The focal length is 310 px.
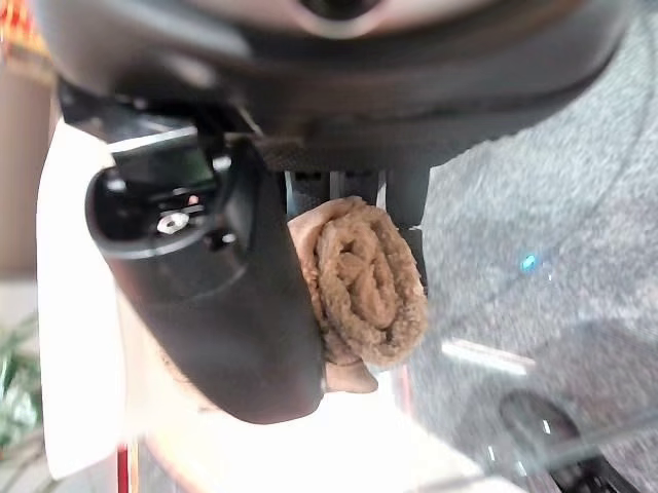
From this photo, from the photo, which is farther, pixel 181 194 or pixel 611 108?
pixel 611 108

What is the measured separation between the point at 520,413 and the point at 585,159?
1.098ft

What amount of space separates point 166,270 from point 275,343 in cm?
3.3

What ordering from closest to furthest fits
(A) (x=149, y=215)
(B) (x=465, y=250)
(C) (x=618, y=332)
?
(A) (x=149, y=215)
(C) (x=618, y=332)
(B) (x=465, y=250)

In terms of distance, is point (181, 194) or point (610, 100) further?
point (610, 100)

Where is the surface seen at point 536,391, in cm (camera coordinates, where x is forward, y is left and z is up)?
(40.4, -27.5, -17.9)

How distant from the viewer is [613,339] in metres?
0.362

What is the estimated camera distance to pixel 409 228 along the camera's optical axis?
0.331 feet

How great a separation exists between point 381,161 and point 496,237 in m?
0.451

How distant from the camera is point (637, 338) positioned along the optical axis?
0.348 meters

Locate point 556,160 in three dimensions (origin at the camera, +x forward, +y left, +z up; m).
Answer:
(0.407, -0.303, 0.124)

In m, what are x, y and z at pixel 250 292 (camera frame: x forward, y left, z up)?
(0.068, 0.017, -0.008)

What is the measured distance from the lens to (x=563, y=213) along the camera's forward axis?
0.402 metres

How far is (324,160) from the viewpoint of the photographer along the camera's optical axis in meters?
0.069

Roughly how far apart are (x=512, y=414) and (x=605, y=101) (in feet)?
1.355

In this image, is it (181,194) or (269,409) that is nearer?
(181,194)

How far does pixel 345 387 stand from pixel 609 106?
490mm

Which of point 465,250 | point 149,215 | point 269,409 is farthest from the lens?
point 465,250

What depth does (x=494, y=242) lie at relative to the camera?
1.491ft

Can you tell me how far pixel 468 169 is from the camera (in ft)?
1.589

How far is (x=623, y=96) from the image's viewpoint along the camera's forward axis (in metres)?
0.362

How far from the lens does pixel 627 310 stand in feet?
1.167

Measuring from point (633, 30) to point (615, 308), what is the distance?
0.336 metres
